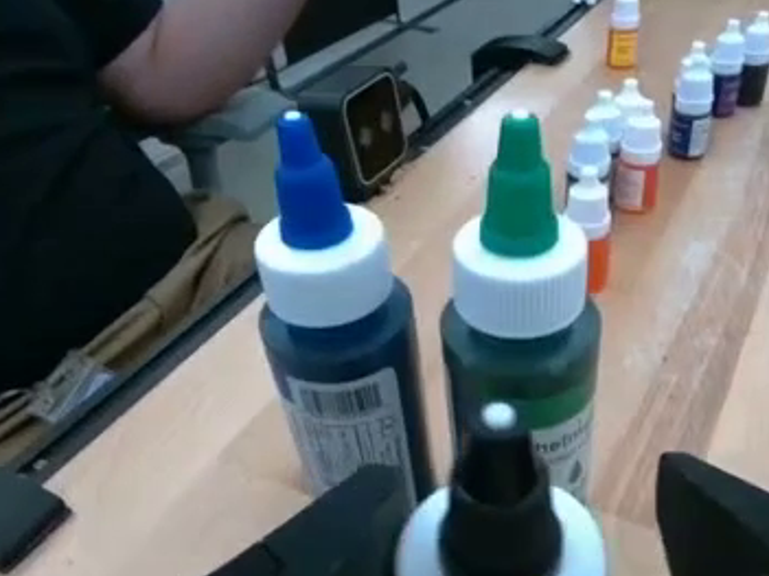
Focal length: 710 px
If you convert top-origin pixel y to y-up coordinates using y' = height - y, which has the smaller y', the blue cap @ (x=314, y=222) or the blue-tipped bottle @ (x=338, y=312)? -> the blue-tipped bottle
Copying the photo's arrangement of the green-tipped bottle @ (x=522, y=325) and the blue-tipped bottle @ (x=338, y=312) onto a shelf, which side would the green-tipped bottle @ (x=522, y=325) occupy, left or right? -> right
In standard image coordinates, where y grows downward, which of the blue-tipped bottle @ (x=338, y=312) or the blue cap @ (x=314, y=222) has the larger y value? -> the blue-tipped bottle
To find the blue cap @ (x=314, y=222) in the image after spotting the green-tipped bottle @ (x=522, y=325), should I look right or left? -> left
